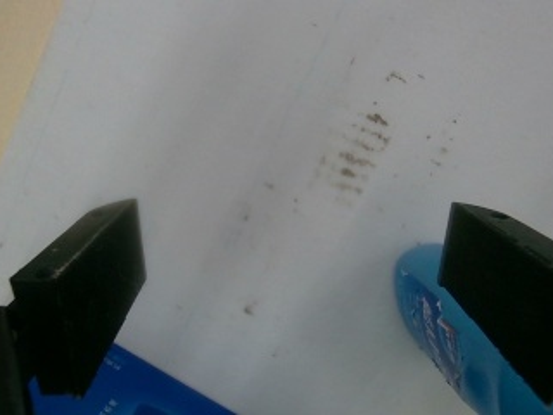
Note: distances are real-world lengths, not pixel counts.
1. Please give distance of pixel 455,111 from pixel 358,173. Tell me briefly.
Best guess: 82 millimeters.
2. Along the viewing direction, how far away is pixel 303,305? Answer in a sentence.
It's about 301 millimeters away.
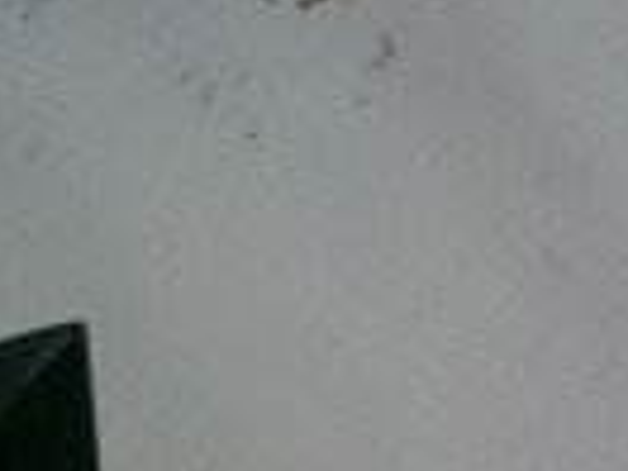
3. Please give distance of pixel 411,349 from pixel 130,192. Tell me briefly.
Best guess: 116 millimeters.
4. Along the viewing direction, how far away is pixel 183,273? Answer in a sentence.
It's about 375 millimeters away.
